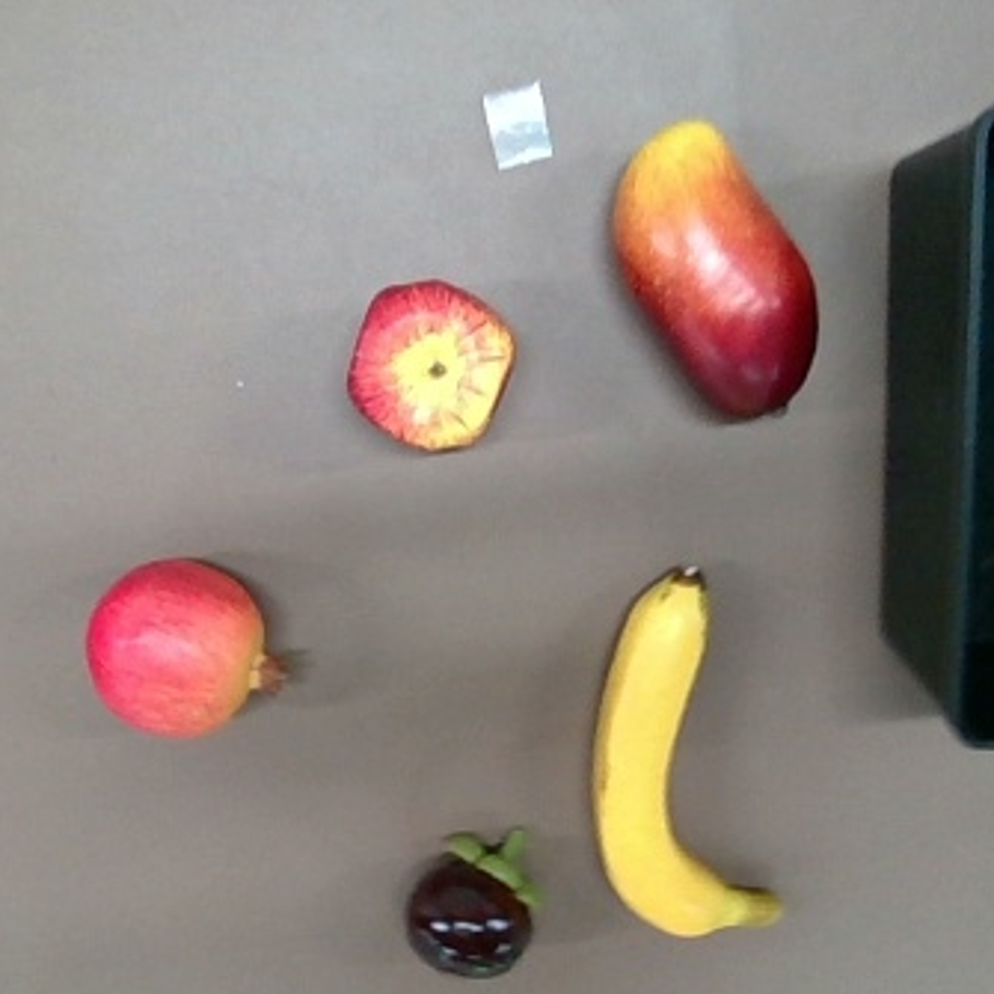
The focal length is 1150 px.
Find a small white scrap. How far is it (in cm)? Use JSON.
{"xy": [517, 126], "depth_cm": 48.2}
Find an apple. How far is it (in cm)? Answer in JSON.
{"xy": [428, 369], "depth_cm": 44.9}
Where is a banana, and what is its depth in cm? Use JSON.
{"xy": [657, 758], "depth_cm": 52.4}
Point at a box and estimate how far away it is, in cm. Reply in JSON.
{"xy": [927, 405], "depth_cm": 46.4}
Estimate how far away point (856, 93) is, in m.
0.477
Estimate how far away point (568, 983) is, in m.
0.598
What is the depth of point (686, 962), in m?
0.593
